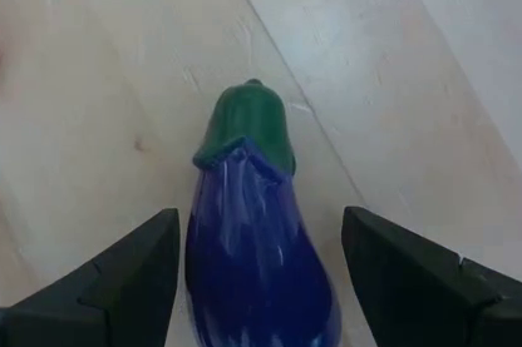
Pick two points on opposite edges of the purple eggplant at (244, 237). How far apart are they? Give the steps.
Physical size ≈ 3.0 cm
Edge pixels: (186, 254), (302, 222)
Size in pixels = √((302 − 186)² + (254 − 222)²) = 120 px
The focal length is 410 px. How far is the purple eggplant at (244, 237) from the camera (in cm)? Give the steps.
Depth = focal length × physical size / size in pixels = 410 × 3.0 / 120 = 10.2 cm
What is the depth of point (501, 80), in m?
0.117
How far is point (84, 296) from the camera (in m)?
0.061
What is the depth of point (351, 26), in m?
0.119
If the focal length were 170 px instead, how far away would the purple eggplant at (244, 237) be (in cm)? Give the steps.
Depth = focal length × physical size / size in pixels = 170 × 3.0 / 120 = 4.2 cm
